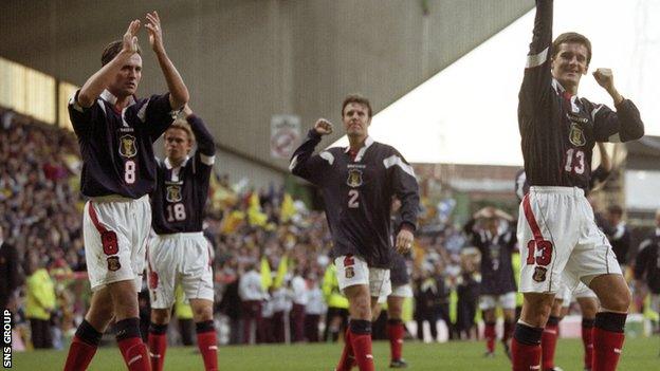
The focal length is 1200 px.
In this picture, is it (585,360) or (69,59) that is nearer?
(585,360)

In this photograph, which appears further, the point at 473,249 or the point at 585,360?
the point at 473,249

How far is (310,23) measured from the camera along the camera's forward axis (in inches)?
1422

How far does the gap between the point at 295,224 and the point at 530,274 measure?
81.9 feet

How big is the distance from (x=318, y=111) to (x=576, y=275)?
2876 centimetres

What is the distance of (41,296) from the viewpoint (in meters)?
21.5

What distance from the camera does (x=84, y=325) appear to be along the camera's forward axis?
27.1 feet

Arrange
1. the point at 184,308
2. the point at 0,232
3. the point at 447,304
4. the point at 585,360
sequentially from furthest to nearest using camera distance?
the point at 447,304, the point at 184,308, the point at 0,232, the point at 585,360

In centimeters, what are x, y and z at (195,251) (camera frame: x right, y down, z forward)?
(-124, 60, 1109)

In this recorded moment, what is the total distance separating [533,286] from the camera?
309 inches

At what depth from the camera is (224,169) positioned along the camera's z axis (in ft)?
122

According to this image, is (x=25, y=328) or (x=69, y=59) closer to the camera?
(x=25, y=328)

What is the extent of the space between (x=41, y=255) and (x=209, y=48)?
13.2 metres

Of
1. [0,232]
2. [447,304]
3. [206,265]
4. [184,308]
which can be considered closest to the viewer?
[206,265]

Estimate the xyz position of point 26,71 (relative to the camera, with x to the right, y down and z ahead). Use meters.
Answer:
(-8.64, -3.26, 34.28)

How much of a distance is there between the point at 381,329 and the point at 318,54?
11.9 meters

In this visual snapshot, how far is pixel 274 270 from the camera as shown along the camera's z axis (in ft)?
89.5

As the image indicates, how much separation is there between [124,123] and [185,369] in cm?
764

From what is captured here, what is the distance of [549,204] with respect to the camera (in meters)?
7.95

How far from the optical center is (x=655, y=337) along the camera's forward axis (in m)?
26.6

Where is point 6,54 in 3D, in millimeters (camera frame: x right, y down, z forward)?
(-9043, -3670, 33656)

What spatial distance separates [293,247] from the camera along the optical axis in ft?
92.2

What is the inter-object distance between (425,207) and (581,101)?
33659mm
